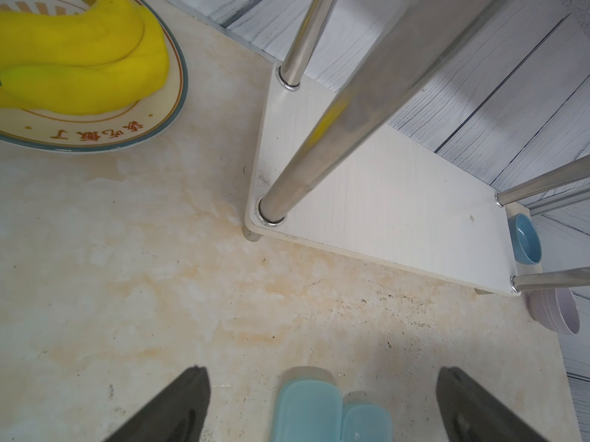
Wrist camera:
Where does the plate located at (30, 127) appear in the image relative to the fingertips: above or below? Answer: Above.
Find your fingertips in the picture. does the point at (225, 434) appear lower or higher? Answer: Lower.
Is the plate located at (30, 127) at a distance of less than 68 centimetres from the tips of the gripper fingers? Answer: Yep.
